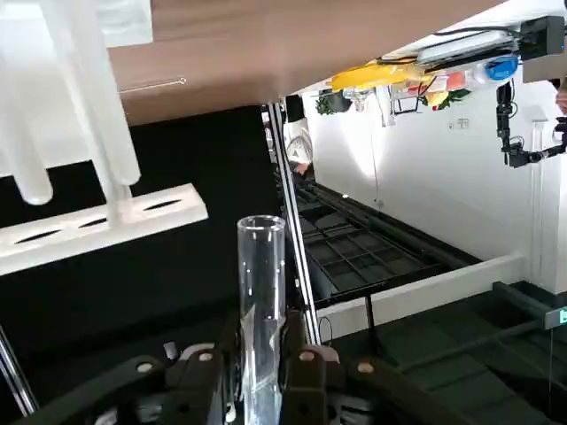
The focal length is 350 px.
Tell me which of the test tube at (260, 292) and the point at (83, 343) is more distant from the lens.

Of the test tube at (260, 292) and the point at (83, 343), the one farther from the camera is the point at (83, 343).

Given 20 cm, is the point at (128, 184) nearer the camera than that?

yes

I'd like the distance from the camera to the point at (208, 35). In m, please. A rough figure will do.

Along the camera's viewing axis, the point at (208, 35) is 0.23 m out.

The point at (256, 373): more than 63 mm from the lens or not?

yes

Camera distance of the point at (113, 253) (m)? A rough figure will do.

The point at (113, 253) appears at a camera distance of 1.27 m.

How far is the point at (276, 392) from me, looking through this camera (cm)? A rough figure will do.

The point at (276, 392) appears at a camera distance of 14 cm.

